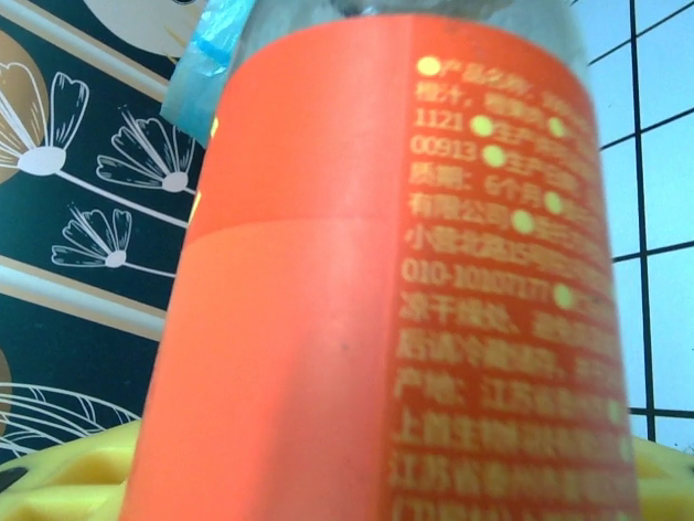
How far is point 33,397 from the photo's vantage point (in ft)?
1.718

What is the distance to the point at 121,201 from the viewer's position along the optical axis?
62.7 centimetres

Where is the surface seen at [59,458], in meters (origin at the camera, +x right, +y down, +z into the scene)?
(-0.043, 0.030, 0.065)

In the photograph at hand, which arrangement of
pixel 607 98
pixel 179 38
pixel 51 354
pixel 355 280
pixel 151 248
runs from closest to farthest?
1. pixel 355 280
2. pixel 607 98
3. pixel 51 354
4. pixel 151 248
5. pixel 179 38

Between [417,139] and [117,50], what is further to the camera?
[117,50]

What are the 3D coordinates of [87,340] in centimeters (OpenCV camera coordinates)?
(-34.0, 10.5, 56.7)

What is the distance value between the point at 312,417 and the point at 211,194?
3.4cm

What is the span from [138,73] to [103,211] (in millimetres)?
235

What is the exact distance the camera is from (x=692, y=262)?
10.05 inches

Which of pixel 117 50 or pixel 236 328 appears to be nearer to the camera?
pixel 236 328

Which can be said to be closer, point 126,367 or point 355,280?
point 355,280

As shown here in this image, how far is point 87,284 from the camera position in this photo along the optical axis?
0.581m

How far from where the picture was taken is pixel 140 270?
2.036ft

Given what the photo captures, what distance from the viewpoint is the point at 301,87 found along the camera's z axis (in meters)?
0.058

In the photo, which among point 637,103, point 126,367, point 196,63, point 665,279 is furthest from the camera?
point 126,367

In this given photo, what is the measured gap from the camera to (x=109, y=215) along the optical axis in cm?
61.4

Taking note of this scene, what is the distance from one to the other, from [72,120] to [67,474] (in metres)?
0.692

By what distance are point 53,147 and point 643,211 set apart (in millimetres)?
686

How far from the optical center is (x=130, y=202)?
63.3 centimetres

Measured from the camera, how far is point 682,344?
0.796ft

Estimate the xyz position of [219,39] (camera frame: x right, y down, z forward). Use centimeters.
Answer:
(-12.4, -21.5, 42.2)

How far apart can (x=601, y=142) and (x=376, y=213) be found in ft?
1.196

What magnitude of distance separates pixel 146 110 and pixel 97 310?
1.034 feet
